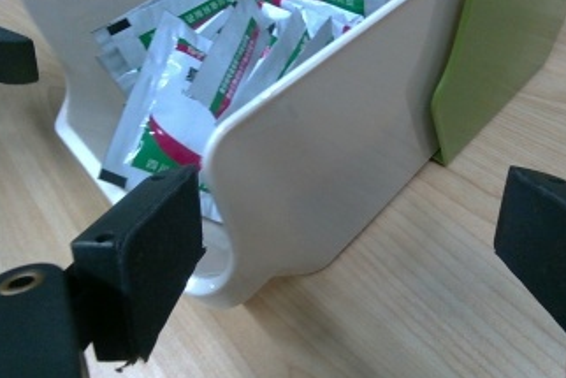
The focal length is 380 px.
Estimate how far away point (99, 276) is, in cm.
6.1
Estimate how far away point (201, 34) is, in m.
0.187
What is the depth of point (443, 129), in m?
0.167
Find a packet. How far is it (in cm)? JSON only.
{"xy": [241, 41], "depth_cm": 16.3}
